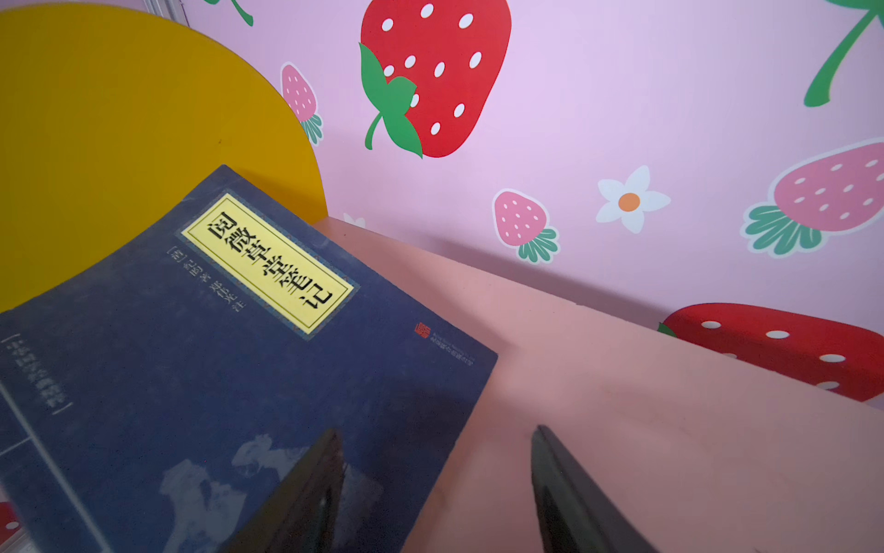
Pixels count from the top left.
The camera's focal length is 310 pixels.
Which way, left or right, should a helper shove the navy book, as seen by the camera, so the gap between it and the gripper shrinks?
right
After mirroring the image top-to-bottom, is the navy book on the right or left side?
left
